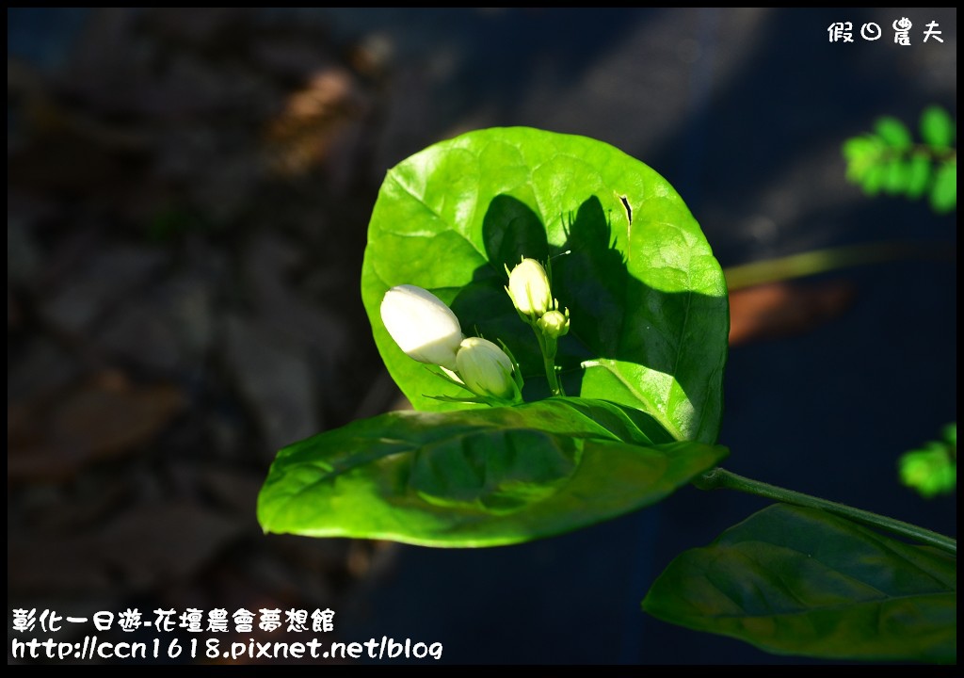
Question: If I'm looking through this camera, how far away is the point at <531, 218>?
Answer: Looks like 23.2 centimeters.

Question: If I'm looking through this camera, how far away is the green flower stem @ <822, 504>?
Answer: Looks like 20.0 centimeters.

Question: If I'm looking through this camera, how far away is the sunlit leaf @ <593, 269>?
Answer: Looks like 23.0 centimeters.

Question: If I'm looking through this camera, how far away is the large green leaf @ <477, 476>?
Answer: Looks like 19.2 centimeters.

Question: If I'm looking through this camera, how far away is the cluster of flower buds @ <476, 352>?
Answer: Looks like 21.7 centimeters.

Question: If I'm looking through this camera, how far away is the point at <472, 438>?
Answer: Looks like 19.5 centimeters.

